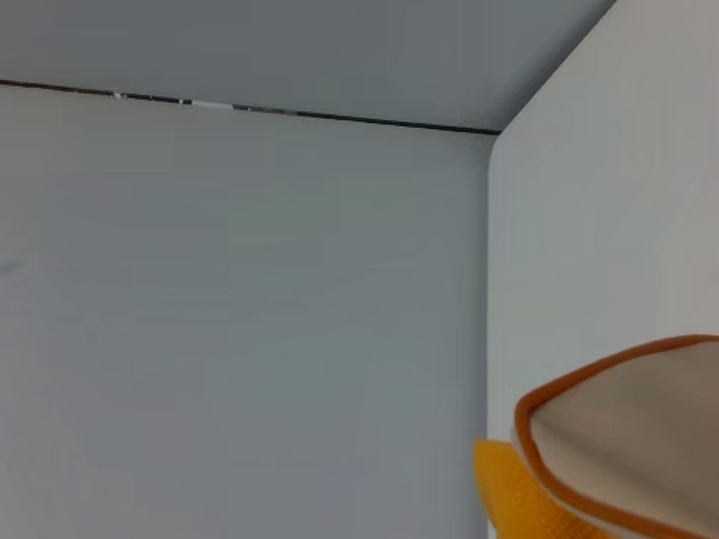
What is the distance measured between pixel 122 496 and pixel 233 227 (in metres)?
0.245

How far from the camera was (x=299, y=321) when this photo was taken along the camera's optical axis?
31.24 inches

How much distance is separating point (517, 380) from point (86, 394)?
35.4 centimetres

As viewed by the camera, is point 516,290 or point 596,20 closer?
point 596,20

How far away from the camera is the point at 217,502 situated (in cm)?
75.1

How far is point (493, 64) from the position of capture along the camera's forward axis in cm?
71.2

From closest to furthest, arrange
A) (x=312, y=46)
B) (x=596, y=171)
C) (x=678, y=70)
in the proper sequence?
1. (x=678, y=70)
2. (x=596, y=171)
3. (x=312, y=46)

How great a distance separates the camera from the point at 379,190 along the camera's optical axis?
83.2cm

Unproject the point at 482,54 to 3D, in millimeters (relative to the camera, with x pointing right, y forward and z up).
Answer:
(94, 694, 166)

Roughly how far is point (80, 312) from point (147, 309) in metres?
0.056

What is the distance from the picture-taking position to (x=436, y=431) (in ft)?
2.606

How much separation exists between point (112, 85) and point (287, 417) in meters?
0.328

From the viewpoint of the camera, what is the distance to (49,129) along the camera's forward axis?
0.788 meters

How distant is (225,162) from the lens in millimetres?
810

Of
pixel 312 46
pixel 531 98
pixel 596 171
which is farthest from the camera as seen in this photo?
pixel 531 98

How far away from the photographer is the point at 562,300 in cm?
63.8

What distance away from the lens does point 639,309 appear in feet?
1.719

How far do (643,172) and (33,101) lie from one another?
0.531 m

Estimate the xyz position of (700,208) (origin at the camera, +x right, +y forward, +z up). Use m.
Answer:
(0.173, 0.467, 0.031)

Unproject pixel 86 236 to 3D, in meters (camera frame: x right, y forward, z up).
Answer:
(-0.237, 0.776, 0.028)

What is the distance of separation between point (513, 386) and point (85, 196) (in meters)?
0.400

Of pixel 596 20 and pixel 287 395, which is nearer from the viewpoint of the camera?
pixel 596 20

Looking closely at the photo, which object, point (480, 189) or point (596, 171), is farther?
point (480, 189)
